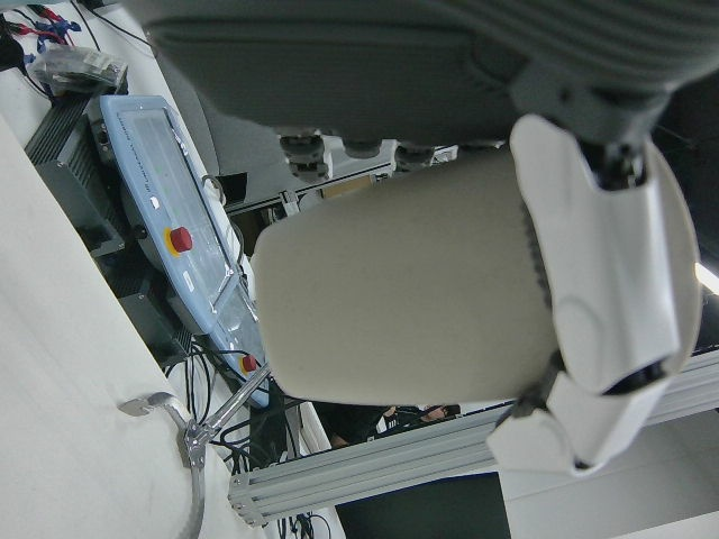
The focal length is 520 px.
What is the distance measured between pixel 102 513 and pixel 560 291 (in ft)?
1.406

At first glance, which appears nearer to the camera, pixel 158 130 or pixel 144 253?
pixel 144 253

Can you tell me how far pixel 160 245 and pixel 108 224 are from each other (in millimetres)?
57

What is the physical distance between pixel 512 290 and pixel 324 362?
4.6cm

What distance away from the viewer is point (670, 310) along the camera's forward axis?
78mm

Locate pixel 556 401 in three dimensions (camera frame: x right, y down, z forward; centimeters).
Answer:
(3.6, 2.5, 9.6)

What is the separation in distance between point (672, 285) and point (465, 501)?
1038 mm

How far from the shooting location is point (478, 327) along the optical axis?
0.344 feet

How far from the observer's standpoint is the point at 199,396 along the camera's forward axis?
0.785 meters

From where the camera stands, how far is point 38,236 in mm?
409

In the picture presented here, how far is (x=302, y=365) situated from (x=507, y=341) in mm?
48

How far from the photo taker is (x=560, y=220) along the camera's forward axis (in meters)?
0.078

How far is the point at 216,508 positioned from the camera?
57.0 centimetres

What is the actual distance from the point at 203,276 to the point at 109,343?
0.225m

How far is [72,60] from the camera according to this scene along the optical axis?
614 millimetres

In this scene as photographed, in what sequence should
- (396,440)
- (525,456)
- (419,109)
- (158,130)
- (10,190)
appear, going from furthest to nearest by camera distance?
(158,130), (396,440), (10,190), (525,456), (419,109)

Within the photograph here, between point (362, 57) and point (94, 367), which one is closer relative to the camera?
point (362, 57)

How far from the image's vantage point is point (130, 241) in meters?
0.612

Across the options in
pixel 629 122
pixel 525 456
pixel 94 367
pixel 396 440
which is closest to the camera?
pixel 629 122

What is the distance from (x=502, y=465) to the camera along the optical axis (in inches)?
4.91

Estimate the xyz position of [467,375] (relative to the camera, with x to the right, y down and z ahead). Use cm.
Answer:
(2.2, 2.3, 10.9)

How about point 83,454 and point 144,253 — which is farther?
point 144,253

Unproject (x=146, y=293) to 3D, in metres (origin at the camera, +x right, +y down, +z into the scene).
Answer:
(-0.246, 0.030, 0.594)
